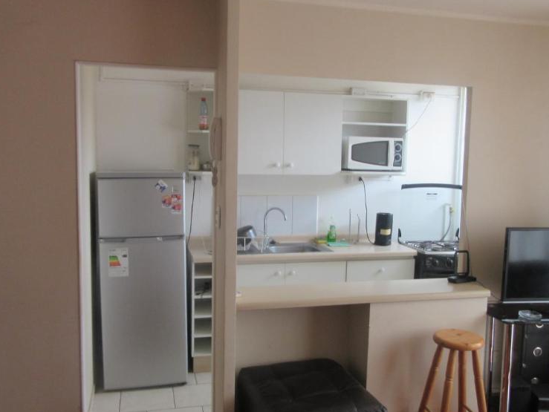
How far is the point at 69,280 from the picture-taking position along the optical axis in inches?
104

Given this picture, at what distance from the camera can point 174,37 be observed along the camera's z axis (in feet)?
8.58

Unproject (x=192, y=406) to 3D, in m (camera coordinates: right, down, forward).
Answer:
(-0.53, 1.29, 3.33)

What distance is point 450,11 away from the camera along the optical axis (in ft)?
9.32

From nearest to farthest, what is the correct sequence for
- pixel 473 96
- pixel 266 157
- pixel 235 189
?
pixel 235 189 → pixel 473 96 → pixel 266 157

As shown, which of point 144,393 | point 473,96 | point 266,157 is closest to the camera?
point 473,96

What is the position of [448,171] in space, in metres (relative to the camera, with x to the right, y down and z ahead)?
(1.70, -0.33, 5.00)

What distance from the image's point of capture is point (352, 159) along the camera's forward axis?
173 inches

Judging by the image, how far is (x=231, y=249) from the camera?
2.47 meters

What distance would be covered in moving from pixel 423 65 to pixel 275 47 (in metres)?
0.85

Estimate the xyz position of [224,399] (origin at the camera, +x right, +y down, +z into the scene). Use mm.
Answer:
(-250, 977, 2618)

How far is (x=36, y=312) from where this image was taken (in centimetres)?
262

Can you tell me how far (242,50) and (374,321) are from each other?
157 centimetres

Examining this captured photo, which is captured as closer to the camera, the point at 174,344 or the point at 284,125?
the point at 174,344

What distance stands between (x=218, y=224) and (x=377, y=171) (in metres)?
2.20

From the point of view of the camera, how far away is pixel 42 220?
8.49 feet

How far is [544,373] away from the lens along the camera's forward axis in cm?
302

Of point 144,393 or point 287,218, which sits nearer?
point 144,393

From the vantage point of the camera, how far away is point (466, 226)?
9.87 feet

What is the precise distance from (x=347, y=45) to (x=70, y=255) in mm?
1807

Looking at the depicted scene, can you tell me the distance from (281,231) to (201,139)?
108 centimetres

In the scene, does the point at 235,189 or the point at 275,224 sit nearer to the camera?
the point at 235,189

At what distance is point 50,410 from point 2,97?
5.17ft
